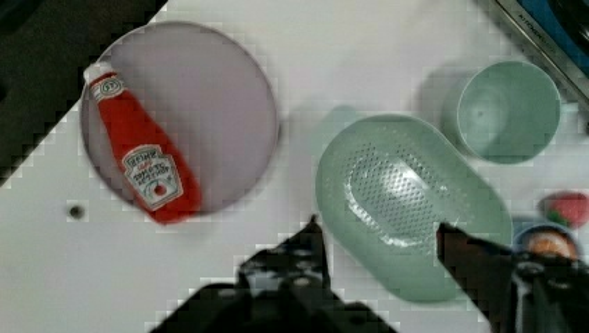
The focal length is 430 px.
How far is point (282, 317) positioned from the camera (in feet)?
0.340

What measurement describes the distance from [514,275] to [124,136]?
449mm

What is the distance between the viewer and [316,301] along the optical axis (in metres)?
0.098

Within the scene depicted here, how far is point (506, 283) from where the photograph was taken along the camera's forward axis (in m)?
0.129

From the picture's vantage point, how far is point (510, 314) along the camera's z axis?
12.6 centimetres

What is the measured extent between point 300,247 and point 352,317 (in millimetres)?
50

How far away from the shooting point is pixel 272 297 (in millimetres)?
109

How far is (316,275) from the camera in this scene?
4.55 inches

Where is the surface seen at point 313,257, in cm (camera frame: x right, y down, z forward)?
(0.4, 2.8, 12.7)

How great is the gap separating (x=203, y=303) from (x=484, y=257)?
0.095m

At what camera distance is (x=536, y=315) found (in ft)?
0.376

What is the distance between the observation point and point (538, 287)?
114 mm

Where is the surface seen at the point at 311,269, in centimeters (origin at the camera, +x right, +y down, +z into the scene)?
(0.3, 3.0, 11.9)

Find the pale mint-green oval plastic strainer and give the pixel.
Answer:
(409, 204)
